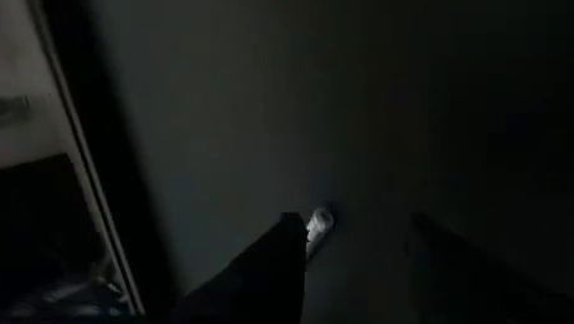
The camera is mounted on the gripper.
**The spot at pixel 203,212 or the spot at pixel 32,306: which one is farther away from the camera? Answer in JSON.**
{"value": "spot at pixel 32,306"}

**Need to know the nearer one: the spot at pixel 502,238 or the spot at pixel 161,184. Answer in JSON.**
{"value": "spot at pixel 502,238"}

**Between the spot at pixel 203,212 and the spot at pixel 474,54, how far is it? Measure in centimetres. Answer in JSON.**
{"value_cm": 17.1}

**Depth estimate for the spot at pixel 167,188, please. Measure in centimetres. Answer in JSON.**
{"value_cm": 25.7}

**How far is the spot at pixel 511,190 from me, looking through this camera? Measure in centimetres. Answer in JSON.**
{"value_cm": 13.5}

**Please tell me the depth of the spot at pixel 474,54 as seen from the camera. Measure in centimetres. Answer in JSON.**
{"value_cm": 13.1}

